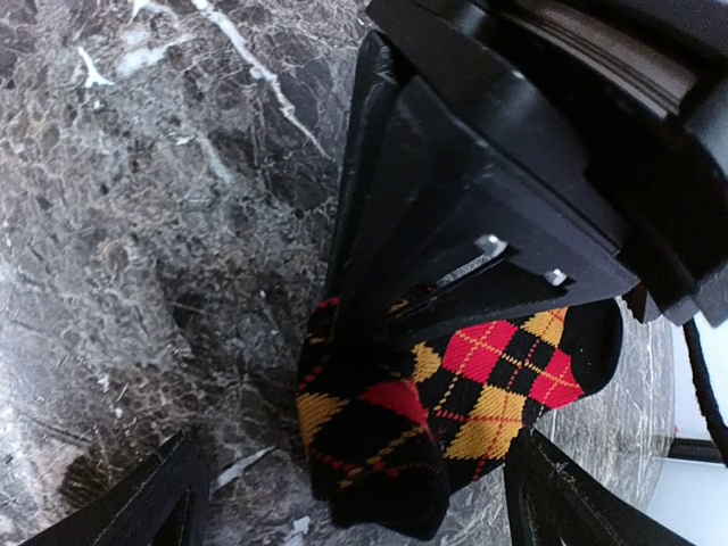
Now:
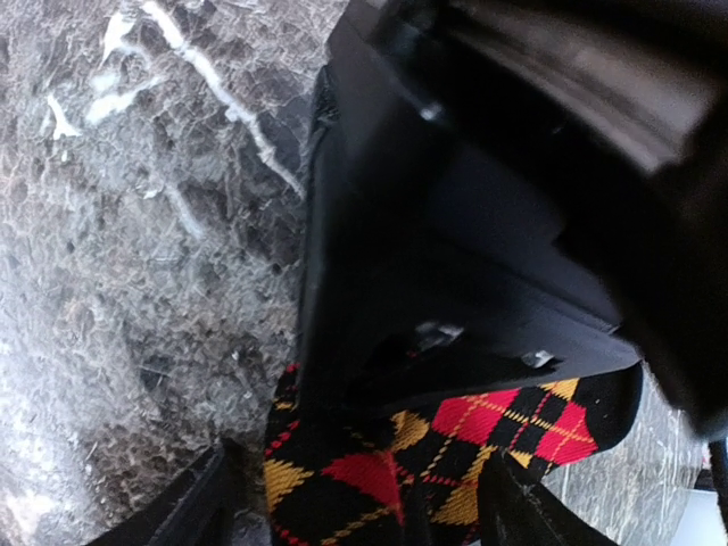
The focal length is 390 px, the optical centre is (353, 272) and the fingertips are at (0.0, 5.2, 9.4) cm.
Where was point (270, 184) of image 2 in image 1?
[292, 137]
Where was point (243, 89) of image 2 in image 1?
[266, 50]
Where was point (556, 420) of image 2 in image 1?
[546, 365]
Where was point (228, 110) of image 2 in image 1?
[252, 68]
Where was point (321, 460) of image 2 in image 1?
[356, 388]
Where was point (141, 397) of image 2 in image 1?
[174, 334]
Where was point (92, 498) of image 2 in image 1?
[121, 443]
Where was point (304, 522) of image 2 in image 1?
[343, 448]
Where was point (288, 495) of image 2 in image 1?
[327, 423]
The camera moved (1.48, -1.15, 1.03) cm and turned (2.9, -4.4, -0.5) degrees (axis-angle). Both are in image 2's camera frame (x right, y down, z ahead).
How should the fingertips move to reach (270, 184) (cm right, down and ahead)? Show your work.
In image 1: (292, 137)
Lens distortion: small
Corrected for the turn = (292, 137) rotated by (-2.9, 4.4, 0.5) degrees = (324, 159)
Disparity in x = 324 - 270 = 54 px
Pixels from centre = 324 - 353 = -29 px
Depth = (focal length · move right - pixels from centre · move ahead) / disparity = (390 · 1.48 - (-29) · 1.03) / 54 = (577.2 - (-29.87)) / 54 = 607.07 / 54 = 11.2 cm
Right of the camera = (x - centre x) · depth / focal length = (270 - 353) · 11.2 / 390 = -2.4 cm
Down from the camera = (y - centre y) · depth / focal length = (184 - 272) · 11.2 / 390 = -2.5 cm
From the fingertips = (right, down, depth) - fingertips = (-2.4, -2.5, 11.2) - (0.0, 5.2, 9.4) = (-2.4, -7.7, 1.8) cm
If I closed now, would that point be between the fingertips? no
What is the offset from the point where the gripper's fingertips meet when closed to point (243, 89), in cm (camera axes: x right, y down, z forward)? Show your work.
In image 1: (266, 50)
Lens distortion: large, but it mostly cancels out here
Corrected for the turn = (266, 50) rotated by (-2.9, 4.4, 0.5) degrees = (301, 78)
Disparity in x = 301 - 243 = 58 px
Pixels from centre = 301 - 353 = -52 px
Depth = (focal length · move right - pixels from centre · move ahead) / disparity = (390 · 1.48 - (-52) · 1.03) / 58 = (577.2 - (-53.56)) / 58 = 630.76 / 58 = 10.9 cm
Right of the camera ≈ -3.4 cm
Down from the camera ≈ -5.7 cm
From the fingertips = (right, down, depth) - fingertips = (-3.4, -5.7, 10.9) - (0.0, 5.2, 9.4) = (-3.4, -10.9, 1.5) cm
If I closed now, would that point be between the fingertips? no
